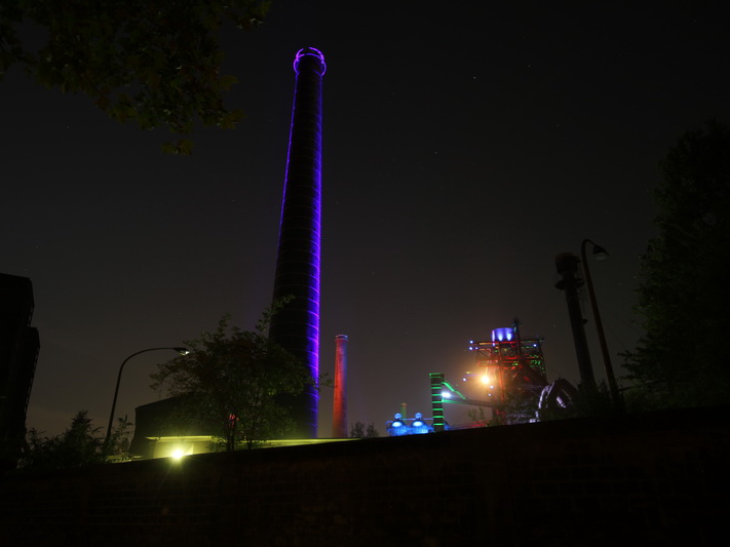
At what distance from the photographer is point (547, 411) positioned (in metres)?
28.0

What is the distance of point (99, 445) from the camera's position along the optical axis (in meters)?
23.7

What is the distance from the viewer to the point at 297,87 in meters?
52.4

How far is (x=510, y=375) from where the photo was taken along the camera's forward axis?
56.1 m

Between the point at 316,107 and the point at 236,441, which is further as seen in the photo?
the point at 316,107

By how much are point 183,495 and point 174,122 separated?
5.87 m

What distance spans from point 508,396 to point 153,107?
5253 cm

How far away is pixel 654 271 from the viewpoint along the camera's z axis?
1598cm

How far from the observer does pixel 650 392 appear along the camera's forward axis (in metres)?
15.3

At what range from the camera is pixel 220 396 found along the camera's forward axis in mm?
19305

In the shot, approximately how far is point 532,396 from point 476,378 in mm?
9782

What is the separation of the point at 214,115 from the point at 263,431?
16408mm

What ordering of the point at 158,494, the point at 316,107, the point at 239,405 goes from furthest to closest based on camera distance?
1. the point at 316,107
2. the point at 239,405
3. the point at 158,494

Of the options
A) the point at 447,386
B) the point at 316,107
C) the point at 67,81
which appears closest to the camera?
the point at 67,81

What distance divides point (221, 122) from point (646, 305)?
1482cm

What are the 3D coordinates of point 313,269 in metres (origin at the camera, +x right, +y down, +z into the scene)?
(-4.68, -0.37, 43.63)

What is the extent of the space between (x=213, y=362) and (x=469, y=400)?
49.3 meters

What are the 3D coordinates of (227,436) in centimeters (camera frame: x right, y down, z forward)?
(-530, 627, 1840)

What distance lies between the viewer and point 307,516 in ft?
21.1

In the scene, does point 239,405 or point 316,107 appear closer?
point 239,405

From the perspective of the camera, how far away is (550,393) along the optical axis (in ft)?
109

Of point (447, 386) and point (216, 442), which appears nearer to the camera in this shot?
point (216, 442)

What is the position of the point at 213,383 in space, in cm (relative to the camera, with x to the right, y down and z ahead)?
(-618, 446, 1944)
